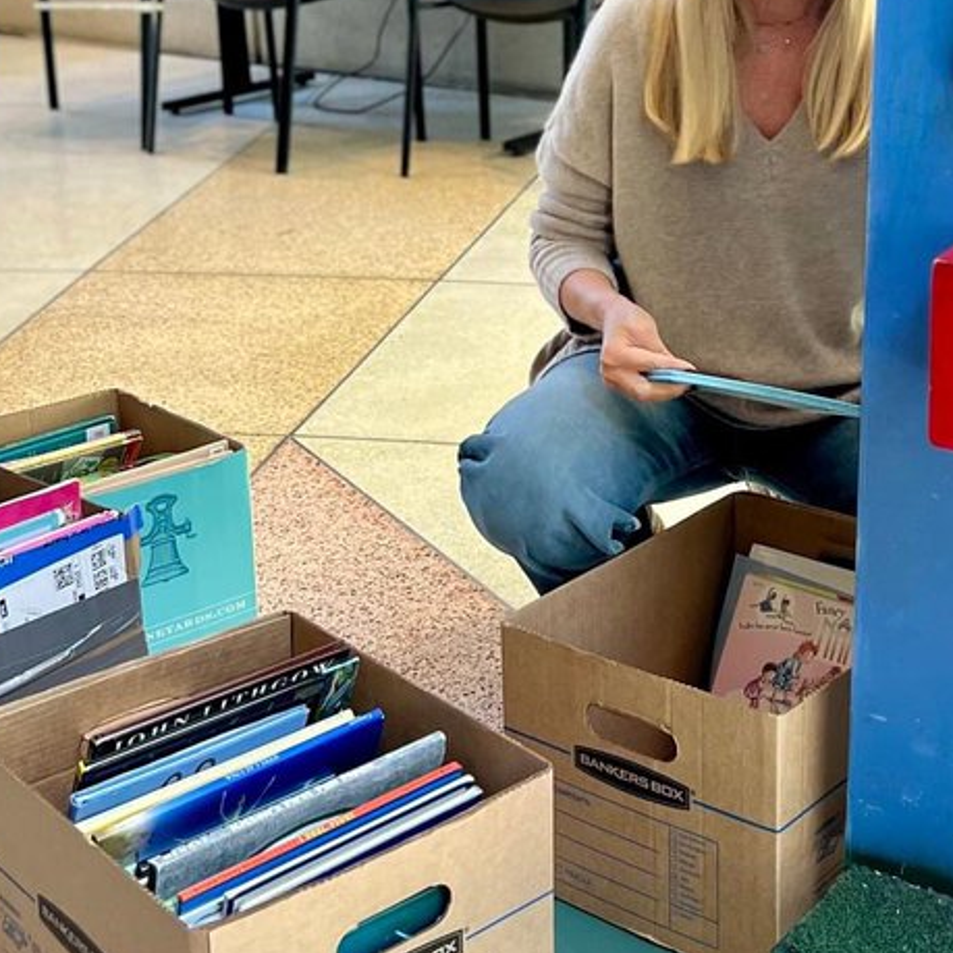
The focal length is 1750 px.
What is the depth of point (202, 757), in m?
1.464
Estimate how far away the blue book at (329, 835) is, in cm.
134.8
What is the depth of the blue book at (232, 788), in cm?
144.7
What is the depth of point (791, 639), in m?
1.789
